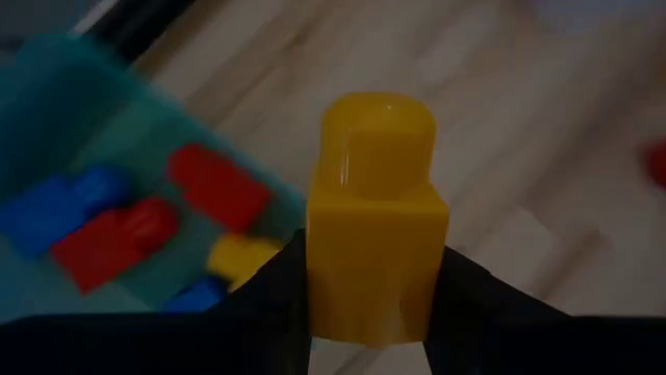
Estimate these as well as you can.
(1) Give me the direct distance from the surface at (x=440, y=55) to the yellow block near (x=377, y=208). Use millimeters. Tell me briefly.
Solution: It comes to 188 mm.
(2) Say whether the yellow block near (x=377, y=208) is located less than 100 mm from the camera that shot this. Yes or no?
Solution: Yes
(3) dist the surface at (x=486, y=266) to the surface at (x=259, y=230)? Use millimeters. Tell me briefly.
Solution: Looks like 156 mm.
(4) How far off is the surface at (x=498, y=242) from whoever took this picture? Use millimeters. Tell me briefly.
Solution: Depth: 231 mm.
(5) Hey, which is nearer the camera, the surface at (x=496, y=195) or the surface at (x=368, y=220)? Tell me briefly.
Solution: It's the surface at (x=368, y=220).
